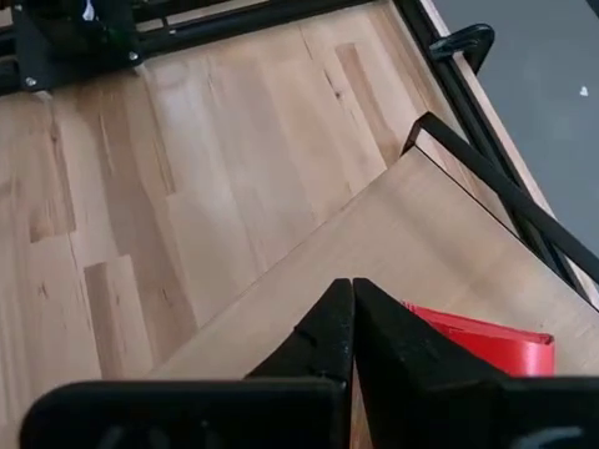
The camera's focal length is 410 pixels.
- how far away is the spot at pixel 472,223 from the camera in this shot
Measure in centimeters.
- Approximately 24 cm
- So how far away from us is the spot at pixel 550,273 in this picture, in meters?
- Approximately 0.23 m
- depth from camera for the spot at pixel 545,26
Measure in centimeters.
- Approximately 154 cm
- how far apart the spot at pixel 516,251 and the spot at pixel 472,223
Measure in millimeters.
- Approximately 29 mm
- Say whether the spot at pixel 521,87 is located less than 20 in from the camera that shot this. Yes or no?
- No
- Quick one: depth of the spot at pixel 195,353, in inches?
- Approximately 9 in
